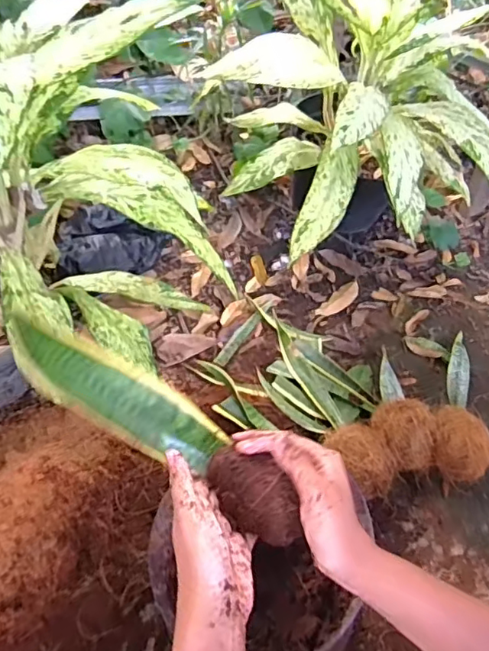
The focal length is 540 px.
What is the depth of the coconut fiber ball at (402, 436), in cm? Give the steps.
Opposite edges: (402, 398), (402, 472)
Physical size ≈ 12.7 cm
Size in pixels = 472 − 398 = 74 px
Distance = focal length × physical size / size in pixels = 540 × 12.7 / 74 = 92.7 cm
